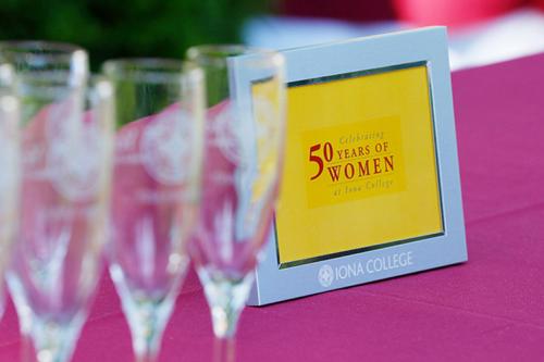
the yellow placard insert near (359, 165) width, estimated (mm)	118
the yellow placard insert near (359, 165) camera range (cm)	114.9
